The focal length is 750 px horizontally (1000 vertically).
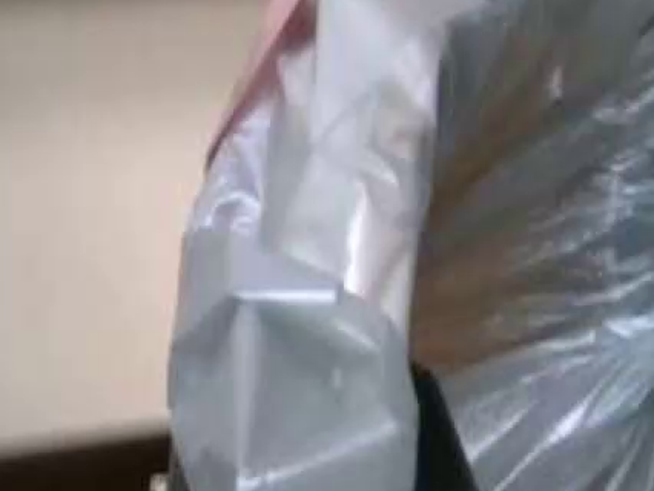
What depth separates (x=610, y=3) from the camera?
0.483 ft

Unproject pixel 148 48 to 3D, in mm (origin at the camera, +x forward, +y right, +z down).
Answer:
(246, -59, -48)

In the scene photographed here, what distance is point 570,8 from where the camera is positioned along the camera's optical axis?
0.464 feet

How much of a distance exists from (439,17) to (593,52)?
0.047 meters

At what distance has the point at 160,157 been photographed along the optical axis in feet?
0.851

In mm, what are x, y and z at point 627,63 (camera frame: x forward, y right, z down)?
(158, 58, -26)

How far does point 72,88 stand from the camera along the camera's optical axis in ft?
0.798

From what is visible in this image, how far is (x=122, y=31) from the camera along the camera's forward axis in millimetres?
241

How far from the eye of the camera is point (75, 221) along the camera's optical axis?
0.258 meters

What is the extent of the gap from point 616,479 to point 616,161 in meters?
0.053

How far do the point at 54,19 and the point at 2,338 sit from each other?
8.9 cm

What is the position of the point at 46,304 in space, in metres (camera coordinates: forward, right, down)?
(0.263, -0.102, 0.016)

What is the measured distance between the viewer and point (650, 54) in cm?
16.0

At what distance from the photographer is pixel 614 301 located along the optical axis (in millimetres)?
177

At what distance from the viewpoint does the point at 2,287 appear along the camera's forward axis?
25.7 centimetres
